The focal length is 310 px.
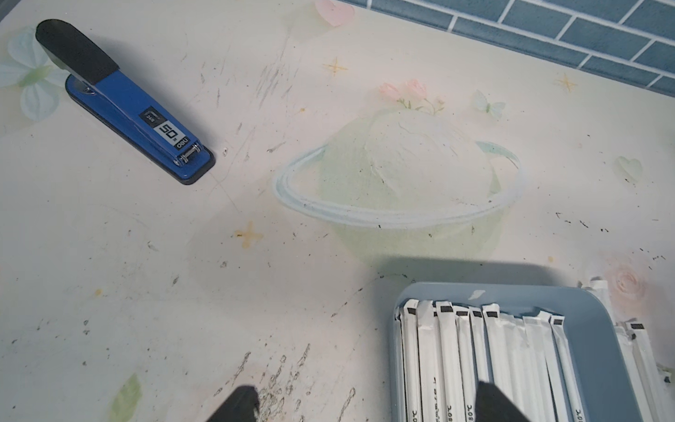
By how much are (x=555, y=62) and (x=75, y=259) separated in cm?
62.7

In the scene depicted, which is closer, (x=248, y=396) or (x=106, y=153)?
(x=248, y=396)

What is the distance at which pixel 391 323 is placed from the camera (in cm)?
25.8

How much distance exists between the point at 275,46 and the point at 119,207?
0.23 meters

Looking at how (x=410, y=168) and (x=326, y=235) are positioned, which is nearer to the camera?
(x=326, y=235)

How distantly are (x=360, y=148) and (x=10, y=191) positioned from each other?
294mm

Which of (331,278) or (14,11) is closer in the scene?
(331,278)

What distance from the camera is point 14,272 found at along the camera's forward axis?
250 millimetres

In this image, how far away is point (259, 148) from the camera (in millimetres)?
315

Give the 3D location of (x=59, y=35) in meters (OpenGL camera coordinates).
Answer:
(-0.215, 0.129, -0.265)

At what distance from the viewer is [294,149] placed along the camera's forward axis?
0.32m

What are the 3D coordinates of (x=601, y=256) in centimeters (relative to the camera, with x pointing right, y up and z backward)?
(28.2, -4.5, -30.7)

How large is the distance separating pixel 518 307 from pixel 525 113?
0.25 m

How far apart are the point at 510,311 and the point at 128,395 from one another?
29.7cm

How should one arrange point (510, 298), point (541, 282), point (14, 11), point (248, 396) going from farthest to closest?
point (14, 11)
point (541, 282)
point (510, 298)
point (248, 396)

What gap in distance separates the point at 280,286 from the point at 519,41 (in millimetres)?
475

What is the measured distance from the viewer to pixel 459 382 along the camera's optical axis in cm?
23.5

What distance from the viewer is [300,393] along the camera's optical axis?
23.4 cm

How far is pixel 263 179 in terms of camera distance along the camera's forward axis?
0.30 metres

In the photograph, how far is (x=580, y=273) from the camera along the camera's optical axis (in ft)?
0.97

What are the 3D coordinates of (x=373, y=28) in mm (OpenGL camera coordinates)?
(49, 223, -408)

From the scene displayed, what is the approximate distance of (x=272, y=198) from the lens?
294mm

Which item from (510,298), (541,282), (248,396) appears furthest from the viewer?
(541,282)
